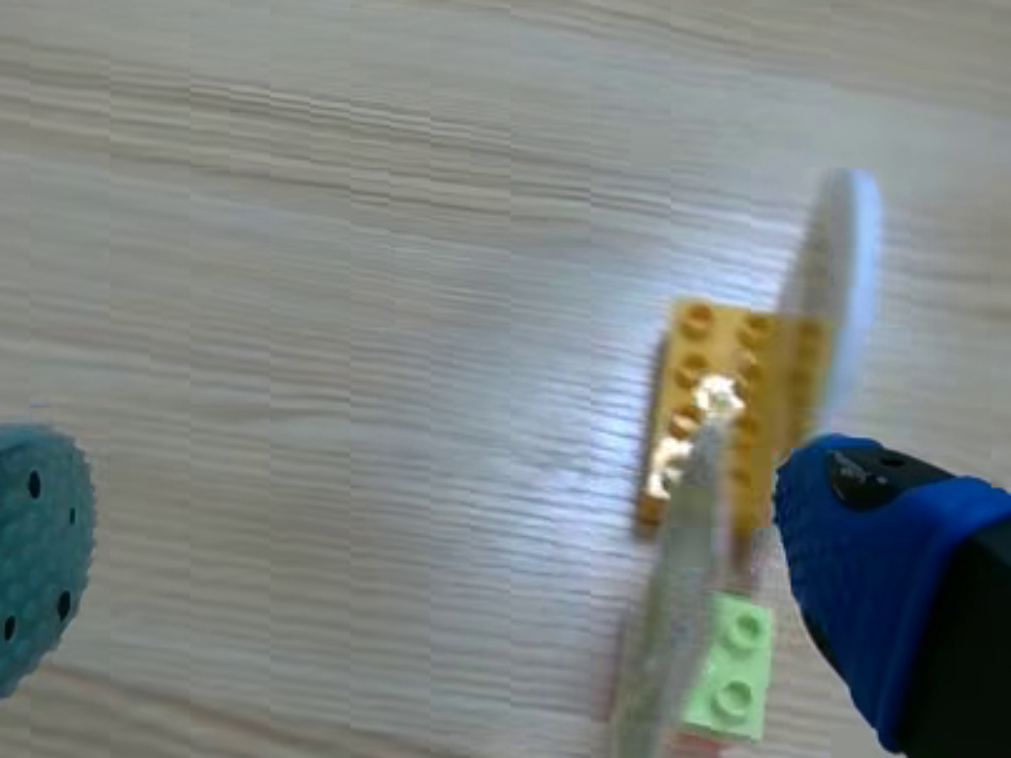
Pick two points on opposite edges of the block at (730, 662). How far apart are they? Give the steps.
Actual size: about 3.7 cm
Edges: (718, 736), (742, 593)
Size in the image = sqrt((742 - 718)^2 + (736 - 593)^2) = 145 px
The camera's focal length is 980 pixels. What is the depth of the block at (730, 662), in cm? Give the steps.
Depth = focal length * actual size / size in the image = 980 * 3.7 / 145 = 25.0 cm
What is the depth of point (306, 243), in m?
0.32
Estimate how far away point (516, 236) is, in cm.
33.0
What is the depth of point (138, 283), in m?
0.31
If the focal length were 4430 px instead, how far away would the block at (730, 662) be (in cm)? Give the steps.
Depth = focal length * actual size / size in the image = 4430 * 3.7 / 145 = 113.0 cm
